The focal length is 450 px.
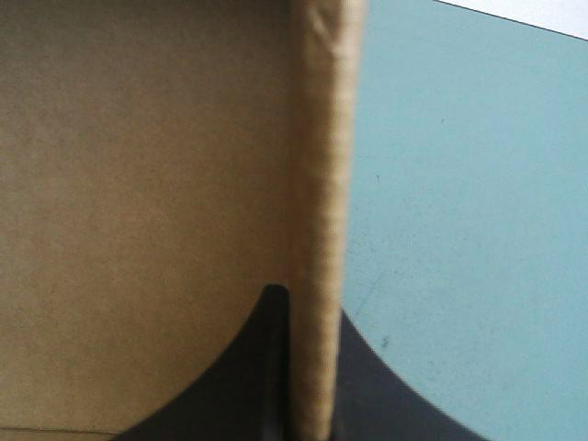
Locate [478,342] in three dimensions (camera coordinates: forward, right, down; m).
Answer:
(0.380, 0.154, 0.119)

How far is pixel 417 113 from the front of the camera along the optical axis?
44.5 centimetres

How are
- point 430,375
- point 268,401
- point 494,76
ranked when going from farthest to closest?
point 494,76, point 430,375, point 268,401

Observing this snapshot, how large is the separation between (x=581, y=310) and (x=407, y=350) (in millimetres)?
156

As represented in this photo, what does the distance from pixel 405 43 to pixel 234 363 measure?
0.45 metres

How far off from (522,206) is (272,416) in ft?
1.36

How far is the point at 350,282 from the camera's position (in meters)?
0.39

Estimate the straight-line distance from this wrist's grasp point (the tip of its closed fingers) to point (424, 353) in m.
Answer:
0.29

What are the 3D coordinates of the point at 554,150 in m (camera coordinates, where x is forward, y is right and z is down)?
(0.437, 0.250, -0.047)

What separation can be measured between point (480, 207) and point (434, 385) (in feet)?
0.53

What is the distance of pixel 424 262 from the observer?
0.40 metres

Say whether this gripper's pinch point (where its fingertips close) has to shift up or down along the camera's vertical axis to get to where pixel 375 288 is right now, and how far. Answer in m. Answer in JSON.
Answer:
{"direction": "down", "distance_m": 0.044}

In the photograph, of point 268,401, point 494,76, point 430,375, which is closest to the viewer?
point 268,401

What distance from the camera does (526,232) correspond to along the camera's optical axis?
0.41m

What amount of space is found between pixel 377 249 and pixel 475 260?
0.09 metres

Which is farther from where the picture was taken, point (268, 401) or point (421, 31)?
point (421, 31)

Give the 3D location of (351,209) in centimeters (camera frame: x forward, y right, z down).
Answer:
(41.0, 5.3, 1.0)

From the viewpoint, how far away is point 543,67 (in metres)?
0.47

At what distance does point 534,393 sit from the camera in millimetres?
369

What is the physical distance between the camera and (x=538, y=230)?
0.41 metres

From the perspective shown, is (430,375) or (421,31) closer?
(430,375)

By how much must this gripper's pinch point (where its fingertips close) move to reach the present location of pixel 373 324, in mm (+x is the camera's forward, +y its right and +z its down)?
(258, 66, 73)

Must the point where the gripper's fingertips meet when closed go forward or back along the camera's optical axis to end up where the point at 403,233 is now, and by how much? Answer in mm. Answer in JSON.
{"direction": "forward", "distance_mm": 284}

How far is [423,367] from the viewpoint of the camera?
37.1cm

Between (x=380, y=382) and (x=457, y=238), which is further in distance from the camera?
(x=457, y=238)

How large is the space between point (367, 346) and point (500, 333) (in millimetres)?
346

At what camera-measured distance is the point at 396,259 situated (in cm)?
39.8
